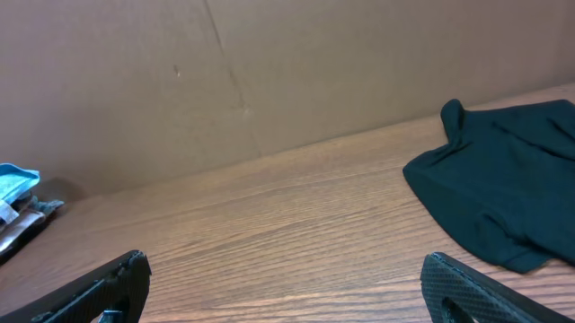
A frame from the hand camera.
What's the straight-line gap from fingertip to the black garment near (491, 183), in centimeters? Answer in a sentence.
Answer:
From the end effector fingertips to the black garment near (491, 183) it is 36.2 centimeters.
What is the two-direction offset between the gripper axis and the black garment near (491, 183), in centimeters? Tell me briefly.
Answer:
It's 25.1 centimeters right and 10.1 centimeters down.
